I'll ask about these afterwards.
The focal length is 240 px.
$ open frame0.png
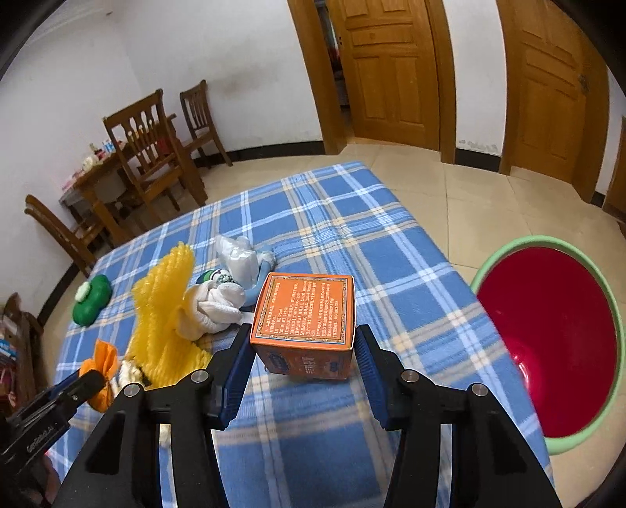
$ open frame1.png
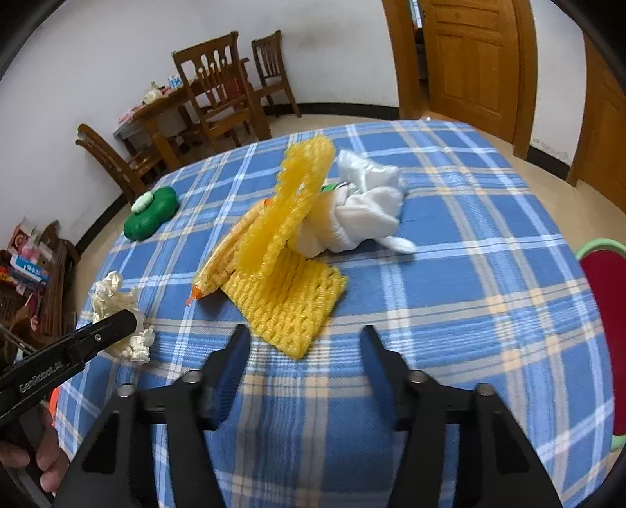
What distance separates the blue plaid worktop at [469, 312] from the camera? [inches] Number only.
4.7

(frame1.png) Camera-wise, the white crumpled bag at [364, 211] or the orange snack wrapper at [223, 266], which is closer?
white crumpled bag

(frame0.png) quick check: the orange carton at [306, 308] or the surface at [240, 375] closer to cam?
surface at [240, 375]

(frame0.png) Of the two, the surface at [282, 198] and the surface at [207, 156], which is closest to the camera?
surface at [282, 198]

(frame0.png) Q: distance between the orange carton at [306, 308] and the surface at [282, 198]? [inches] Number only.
9.5

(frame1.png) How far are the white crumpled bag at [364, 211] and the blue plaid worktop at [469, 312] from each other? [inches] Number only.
3.5

